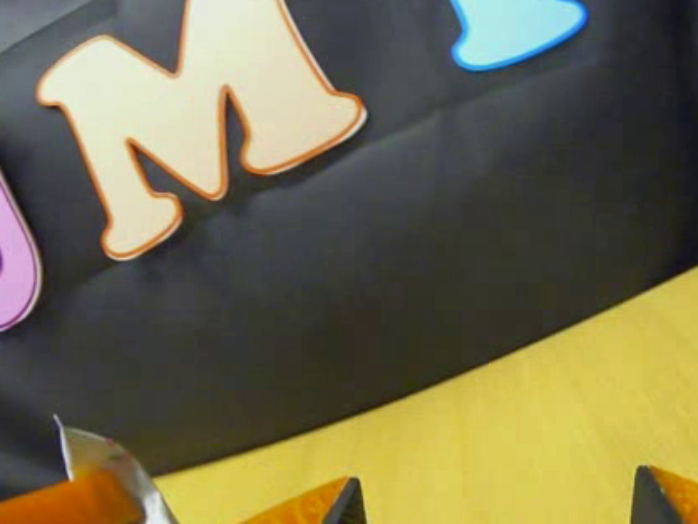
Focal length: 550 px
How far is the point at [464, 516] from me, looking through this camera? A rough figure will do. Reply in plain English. The estimated depth of the point at [464, 516] from the camera is 366 mm.
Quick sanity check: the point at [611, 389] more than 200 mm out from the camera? Yes
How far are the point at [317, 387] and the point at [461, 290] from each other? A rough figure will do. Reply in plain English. The point at [461, 290] lies at a distance from the point at [317, 387] of about 227 mm.
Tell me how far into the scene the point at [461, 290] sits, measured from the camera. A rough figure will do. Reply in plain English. From the look of it, the point at [461, 290] is 607 mm from the camera.
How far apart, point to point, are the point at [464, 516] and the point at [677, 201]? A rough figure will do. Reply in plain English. Measured point to point, the point at [464, 516] and the point at [677, 201] are 481 mm apart.
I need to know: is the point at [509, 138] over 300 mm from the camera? Yes
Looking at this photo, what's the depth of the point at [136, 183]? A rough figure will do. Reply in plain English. From the viewpoint of this photo, the point at [136, 183] is 615 mm away.
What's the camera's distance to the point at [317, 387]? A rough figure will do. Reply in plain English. The z-distance from the camera to the point at [317, 387] is 656 mm.
